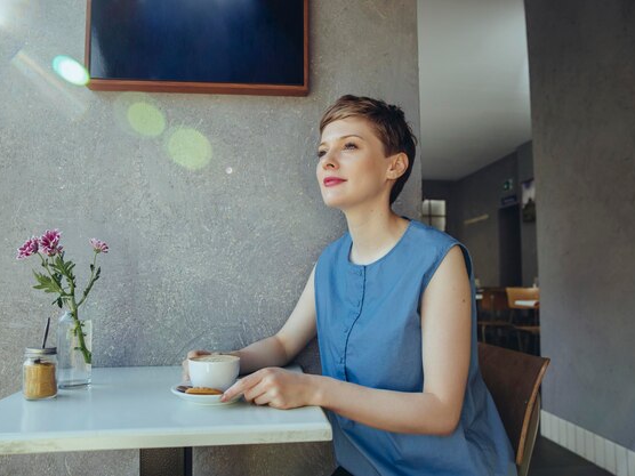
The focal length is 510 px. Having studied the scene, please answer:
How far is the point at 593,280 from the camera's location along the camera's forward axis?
3189 millimetres

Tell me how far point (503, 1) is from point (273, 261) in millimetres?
3548

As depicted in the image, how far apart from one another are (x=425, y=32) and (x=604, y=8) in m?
1.79

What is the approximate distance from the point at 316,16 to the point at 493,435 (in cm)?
136

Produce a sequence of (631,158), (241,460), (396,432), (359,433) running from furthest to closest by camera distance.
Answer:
(631,158) → (241,460) → (359,433) → (396,432)

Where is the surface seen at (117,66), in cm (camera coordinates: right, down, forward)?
(-61, -52, 158)

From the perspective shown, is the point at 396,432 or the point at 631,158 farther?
the point at 631,158

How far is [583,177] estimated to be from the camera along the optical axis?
3316 mm

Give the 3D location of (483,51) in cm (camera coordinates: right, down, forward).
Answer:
(166, -186, 508)

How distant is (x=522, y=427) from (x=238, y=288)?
91 cm

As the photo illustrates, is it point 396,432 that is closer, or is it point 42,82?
point 396,432

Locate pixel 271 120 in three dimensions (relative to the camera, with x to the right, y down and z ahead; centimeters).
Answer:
(-15, -38, 167)

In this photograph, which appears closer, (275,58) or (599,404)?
(275,58)

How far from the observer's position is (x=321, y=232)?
1.67m

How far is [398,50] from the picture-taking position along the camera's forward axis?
5.60ft

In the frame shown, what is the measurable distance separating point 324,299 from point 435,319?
15.1 inches

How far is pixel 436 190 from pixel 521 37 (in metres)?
8.19

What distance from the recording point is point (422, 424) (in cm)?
100

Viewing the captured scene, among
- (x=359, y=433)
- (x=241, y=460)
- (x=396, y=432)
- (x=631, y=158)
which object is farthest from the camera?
(x=631, y=158)

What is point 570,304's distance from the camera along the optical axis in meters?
3.42

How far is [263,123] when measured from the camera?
1670 mm

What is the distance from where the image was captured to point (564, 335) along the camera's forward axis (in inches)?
137

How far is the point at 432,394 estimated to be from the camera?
1024mm
